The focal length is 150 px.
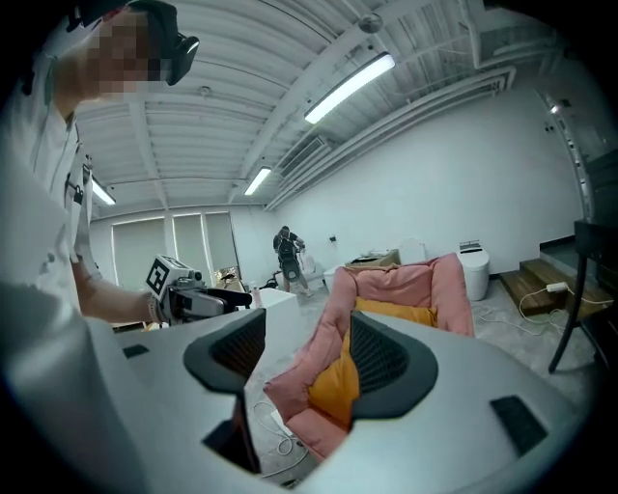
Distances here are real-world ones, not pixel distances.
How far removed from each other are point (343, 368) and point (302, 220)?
12.121ft

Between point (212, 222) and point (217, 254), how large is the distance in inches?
36.85

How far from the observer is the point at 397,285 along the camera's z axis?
601 millimetres

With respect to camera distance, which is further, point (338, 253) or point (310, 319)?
point (338, 253)

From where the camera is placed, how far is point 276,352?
1169mm

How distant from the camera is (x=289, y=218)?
14.491 ft

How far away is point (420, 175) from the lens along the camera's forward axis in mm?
1750

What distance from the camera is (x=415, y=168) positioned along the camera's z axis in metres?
1.78

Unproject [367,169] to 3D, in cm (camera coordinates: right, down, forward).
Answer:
(108.8, -131.9, 239.2)

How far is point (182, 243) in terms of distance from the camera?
320.5cm

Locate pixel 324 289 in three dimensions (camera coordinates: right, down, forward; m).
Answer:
(0.366, 1.034, 3.000)

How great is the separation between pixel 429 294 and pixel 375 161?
248.4cm

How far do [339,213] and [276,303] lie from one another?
230.2 cm

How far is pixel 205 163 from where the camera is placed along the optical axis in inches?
86.36

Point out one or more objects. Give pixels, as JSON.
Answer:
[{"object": "pillow", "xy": [338, 381]}]

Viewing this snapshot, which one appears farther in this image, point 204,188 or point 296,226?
point 296,226

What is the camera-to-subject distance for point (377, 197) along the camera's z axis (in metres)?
2.35
